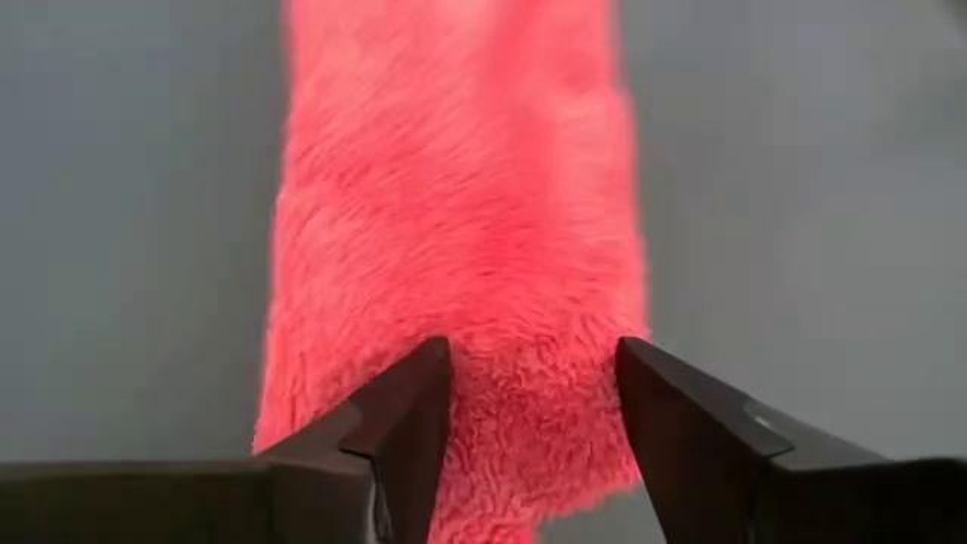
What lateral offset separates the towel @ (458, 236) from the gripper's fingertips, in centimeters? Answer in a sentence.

To line the gripper up with the towel @ (458, 236), it needs to move 1.7 centimeters to the left.

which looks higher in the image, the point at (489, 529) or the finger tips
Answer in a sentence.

The finger tips are higher in the image.

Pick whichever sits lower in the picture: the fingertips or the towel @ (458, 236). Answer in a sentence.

In the picture, the fingertips appear lower than the towel @ (458, 236).

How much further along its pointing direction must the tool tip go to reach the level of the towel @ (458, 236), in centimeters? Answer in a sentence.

Depth-wise, along the approach, the towel @ (458, 236) lies in front of the fingers by 1.2 centimeters.

